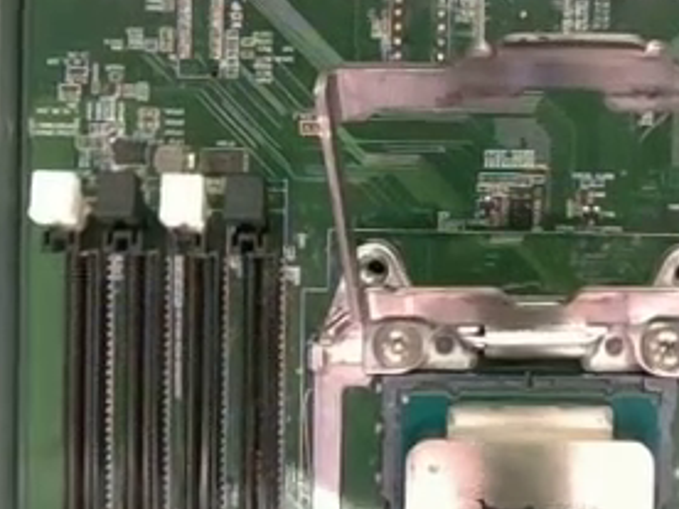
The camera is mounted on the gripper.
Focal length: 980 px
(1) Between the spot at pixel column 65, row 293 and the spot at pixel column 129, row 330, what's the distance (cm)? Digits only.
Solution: 1.3
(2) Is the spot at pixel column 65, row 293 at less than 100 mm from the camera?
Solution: no
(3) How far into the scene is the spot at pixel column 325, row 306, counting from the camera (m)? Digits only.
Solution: 0.179
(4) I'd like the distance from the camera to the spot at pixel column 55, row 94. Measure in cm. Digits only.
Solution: 18.2
